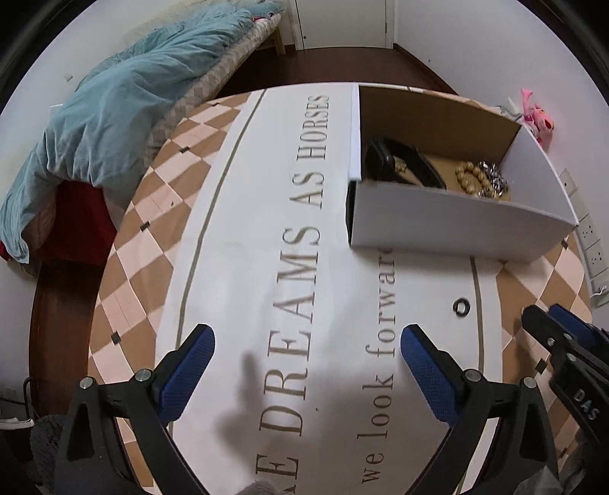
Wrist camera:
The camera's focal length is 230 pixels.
how far away is the point at x=125, y=337 from the camera in this shot Answer: about 159 mm
Determine the distance from the point at x=196, y=436 to the point at x=288, y=281. Answer: about 140 mm
Which is closer to the camera if you compare the point at x=231, y=152 and the point at x=288, y=281? Answer: the point at x=288, y=281
Quick one: depth of the point at x=191, y=441? Answer: about 119 mm
